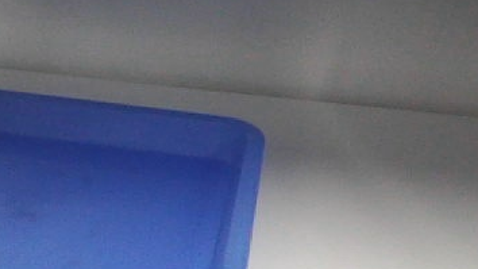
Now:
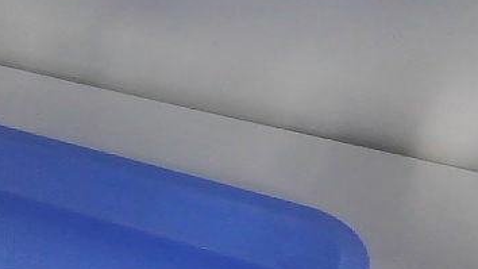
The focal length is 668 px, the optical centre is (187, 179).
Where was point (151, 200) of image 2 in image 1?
[120, 125]
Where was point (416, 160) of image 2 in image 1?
[285, 98]
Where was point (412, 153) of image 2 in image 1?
[282, 94]
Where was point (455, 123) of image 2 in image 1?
[308, 69]
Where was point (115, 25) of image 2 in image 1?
[67, 25]
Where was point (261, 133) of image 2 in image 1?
[181, 91]
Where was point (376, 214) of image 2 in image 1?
[264, 128]
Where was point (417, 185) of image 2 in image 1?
[289, 111]
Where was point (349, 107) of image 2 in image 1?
[238, 67]
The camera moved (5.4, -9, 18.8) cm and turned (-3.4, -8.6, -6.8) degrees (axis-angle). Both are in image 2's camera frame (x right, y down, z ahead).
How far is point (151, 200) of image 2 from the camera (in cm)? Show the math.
Same point in image 1: (120, 125)
Lens distortion: small
Without the rotation = (120, 125) rotated by (3.4, 8.6, 6.8) degrees = (229, 83)
Shift in y = 83 - 200 = -117 px
Pixels from centre = 83 - 179 = -96 px
Depth = (focal length · move down - pixels from centre · move ahead) / shift = (668 · (-9) - (-96) · 18.8) / (-117) = (-6012 - (-1804.8)) / (-117) = -4207.2 / (-117) = 36.0 cm
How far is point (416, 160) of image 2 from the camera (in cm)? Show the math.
Same point in image 1: (285, 98)
Lens distortion: small
Without the rotation = (285, 98) rotated by (3.4, 8.6, 6.8) degrees = (404, 73)
Shift in y = 73 - 160 = -87 px
Pixels from centre = 73 - 179 = -106 px
Depth = (focal length · move down - pixels from centre · move ahead) / shift = (668 · (-9) - (-106) · 18.8) / (-87) = (-6012 - (-1992.8)) / (-87) = -4019.2 / (-87) = 46.2 cm
